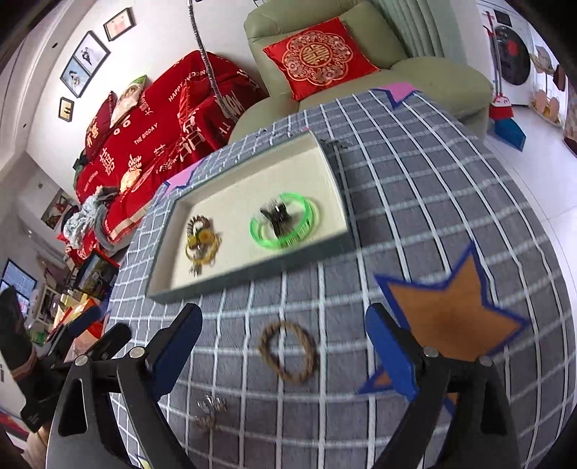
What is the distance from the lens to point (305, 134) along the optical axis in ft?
0.981

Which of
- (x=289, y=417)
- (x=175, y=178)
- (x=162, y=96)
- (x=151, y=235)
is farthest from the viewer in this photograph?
(x=162, y=96)

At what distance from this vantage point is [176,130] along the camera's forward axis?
129.2cm

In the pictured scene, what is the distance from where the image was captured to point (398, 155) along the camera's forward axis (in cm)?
23.8

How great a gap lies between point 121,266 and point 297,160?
46.9 centimetres

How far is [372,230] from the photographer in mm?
201

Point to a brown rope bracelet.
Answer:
(289, 352)

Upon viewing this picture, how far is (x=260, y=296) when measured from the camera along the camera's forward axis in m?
0.221

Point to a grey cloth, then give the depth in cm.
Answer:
[415, 202], 19.4 cm

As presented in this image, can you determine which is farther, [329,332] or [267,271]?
[267,271]

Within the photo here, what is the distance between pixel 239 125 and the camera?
71.1 centimetres

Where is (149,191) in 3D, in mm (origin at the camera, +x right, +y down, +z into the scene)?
(-770, -317, 1089)

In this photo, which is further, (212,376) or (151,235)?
(151,235)

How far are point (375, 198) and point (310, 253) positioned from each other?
98mm

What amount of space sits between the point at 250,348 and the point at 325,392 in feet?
0.273

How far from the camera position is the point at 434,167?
0.667 ft

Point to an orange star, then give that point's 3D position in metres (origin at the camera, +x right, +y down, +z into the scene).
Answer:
(451, 318), at (0.129, 0.055, 0.127)

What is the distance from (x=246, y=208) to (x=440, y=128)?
31.3 centimetres

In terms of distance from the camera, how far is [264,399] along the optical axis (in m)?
0.160

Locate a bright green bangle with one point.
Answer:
[285,226]

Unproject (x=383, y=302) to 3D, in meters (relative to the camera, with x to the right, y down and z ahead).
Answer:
(0.082, 0.045, 0.162)
